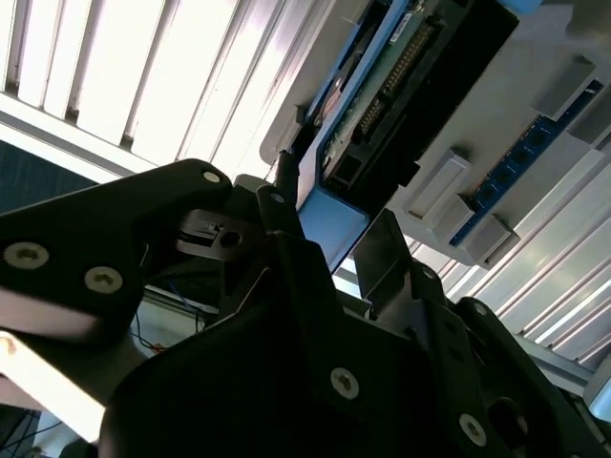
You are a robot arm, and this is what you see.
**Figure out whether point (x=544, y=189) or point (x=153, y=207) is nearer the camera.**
Point (x=153, y=207)

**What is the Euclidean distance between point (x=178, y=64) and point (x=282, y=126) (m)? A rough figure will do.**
Roughly 0.08 m

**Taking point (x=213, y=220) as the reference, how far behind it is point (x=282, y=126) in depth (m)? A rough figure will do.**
Roughly 0.16 m

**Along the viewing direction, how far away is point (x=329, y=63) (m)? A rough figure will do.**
Roughly 0.24 m

